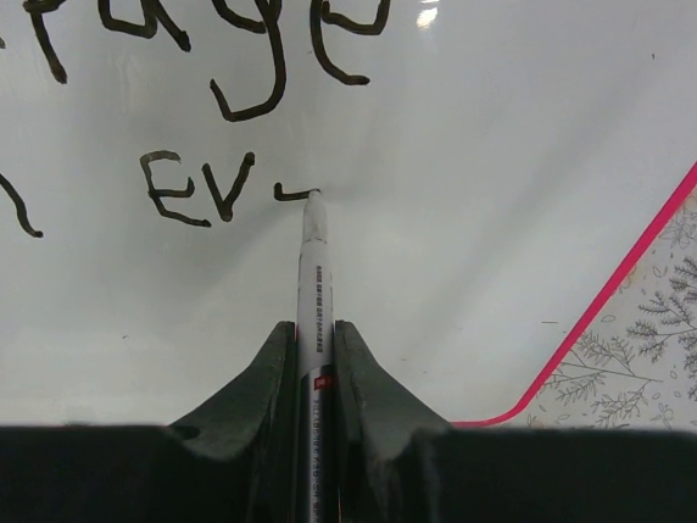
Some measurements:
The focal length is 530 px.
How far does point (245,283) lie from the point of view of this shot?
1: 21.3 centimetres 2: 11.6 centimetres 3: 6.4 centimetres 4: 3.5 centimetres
1
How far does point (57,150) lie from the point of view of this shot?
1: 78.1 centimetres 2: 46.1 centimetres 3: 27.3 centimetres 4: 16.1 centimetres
4
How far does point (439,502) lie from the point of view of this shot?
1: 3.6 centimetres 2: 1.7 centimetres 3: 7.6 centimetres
1
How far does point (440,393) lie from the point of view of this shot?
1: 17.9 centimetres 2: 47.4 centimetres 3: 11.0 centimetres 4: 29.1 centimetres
4
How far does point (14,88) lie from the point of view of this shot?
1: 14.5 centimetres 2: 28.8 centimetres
1
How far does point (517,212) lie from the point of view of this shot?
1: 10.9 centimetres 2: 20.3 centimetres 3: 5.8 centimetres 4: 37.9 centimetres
2
